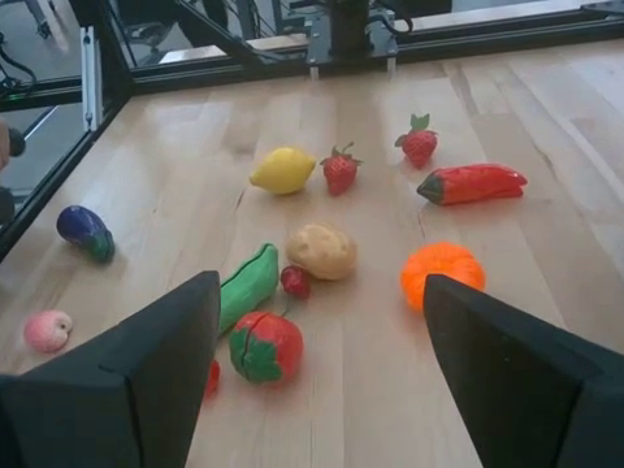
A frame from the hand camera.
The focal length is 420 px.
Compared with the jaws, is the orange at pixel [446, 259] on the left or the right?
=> right
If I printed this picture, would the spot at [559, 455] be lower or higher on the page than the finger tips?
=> lower
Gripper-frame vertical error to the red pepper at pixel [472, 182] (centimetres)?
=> 2.9 cm down
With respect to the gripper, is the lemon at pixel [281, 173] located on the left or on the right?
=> left
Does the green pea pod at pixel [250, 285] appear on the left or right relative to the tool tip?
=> left
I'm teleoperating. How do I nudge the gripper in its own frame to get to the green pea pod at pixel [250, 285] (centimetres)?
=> 3.4 cm left, 8.5 cm down, 17.0 cm forward
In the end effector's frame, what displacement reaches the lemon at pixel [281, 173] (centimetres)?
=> 1.2 cm left, 3.3 cm down, 29.7 cm forward
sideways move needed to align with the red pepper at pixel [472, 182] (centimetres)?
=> 14.7 cm right
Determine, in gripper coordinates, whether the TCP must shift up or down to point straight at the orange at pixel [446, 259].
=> down
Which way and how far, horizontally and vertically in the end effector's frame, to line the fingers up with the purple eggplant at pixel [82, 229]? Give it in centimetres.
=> 19.2 cm left, 7.6 cm down
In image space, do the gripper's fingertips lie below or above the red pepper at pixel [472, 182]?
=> below
